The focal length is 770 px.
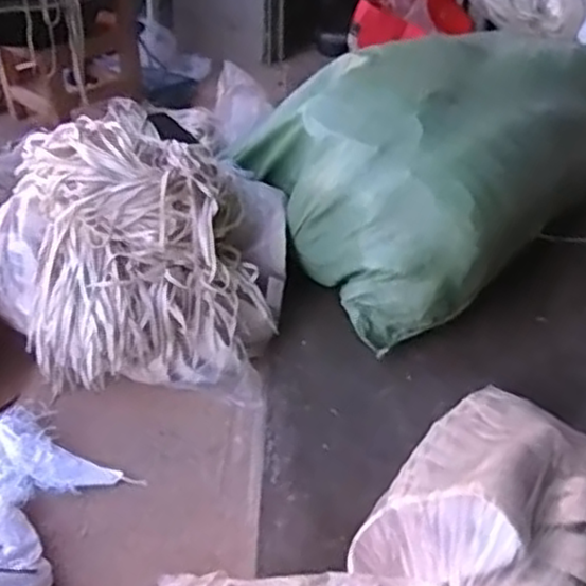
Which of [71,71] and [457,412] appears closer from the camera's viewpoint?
[457,412]

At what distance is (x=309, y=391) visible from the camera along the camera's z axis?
1.286 metres

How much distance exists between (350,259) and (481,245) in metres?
0.233

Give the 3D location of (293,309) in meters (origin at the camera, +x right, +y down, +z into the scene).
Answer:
(0.001, 0.032, 1.450)

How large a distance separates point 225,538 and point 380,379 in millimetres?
366

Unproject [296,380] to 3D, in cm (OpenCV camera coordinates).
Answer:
(0.6, 15.0, 131.0)

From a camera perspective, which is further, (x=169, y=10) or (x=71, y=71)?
(x=169, y=10)

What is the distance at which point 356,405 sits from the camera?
4.081ft

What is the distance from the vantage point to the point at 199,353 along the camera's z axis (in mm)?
1291

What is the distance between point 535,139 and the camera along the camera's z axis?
1389 millimetres

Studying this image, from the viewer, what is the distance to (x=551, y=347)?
1.421 metres

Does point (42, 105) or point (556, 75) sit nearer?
point (556, 75)

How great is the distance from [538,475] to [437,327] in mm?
537

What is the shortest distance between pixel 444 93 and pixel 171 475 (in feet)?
2.673

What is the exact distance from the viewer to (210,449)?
48.13 inches

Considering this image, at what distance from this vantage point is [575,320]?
1.468 metres

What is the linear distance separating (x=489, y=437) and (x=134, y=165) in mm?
741

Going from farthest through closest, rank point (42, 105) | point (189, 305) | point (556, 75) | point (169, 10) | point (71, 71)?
point (169, 10), point (42, 105), point (71, 71), point (556, 75), point (189, 305)

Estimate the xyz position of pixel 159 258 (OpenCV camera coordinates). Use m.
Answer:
(-0.223, -0.059, 1.306)

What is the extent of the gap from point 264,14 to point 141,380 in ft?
5.510

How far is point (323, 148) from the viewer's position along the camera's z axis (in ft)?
4.490

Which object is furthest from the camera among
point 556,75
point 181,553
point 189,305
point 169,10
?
point 169,10

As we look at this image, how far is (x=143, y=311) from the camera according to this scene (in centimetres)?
126.4
